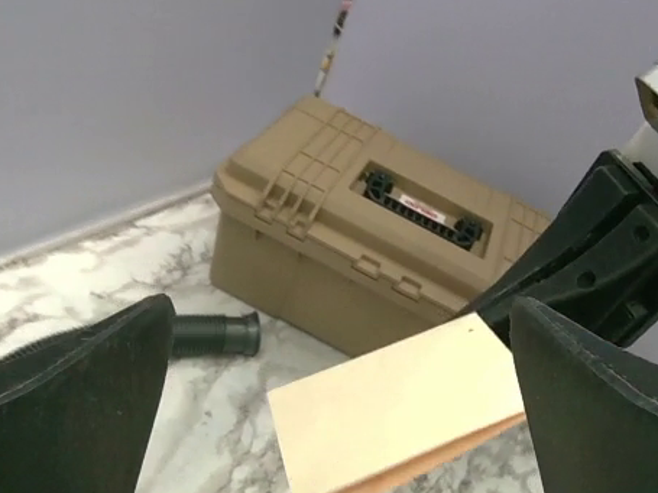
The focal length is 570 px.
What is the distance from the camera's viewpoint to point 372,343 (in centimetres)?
70.3

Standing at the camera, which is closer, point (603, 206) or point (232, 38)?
point (603, 206)

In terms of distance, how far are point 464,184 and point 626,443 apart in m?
0.663

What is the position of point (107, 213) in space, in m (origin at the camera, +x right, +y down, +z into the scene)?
(-0.300, -0.046, 0.790)

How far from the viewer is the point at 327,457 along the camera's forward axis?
0.733 feet

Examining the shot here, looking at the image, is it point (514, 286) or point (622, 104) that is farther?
point (622, 104)

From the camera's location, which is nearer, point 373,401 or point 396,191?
point 373,401

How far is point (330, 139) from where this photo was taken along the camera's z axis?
0.694m

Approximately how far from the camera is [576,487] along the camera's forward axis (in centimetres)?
10.1

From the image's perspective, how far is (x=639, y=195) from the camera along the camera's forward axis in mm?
263

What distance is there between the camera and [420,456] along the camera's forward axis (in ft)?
0.704

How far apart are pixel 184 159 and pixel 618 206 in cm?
69.5

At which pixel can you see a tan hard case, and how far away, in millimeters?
[333,253], 614 millimeters

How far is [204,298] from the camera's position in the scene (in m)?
0.745

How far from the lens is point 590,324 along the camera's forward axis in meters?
0.286

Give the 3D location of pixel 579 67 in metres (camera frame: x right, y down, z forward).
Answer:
(0.327, -0.234, 0.714)

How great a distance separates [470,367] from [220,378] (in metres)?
0.470

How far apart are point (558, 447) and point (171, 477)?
21.10 inches
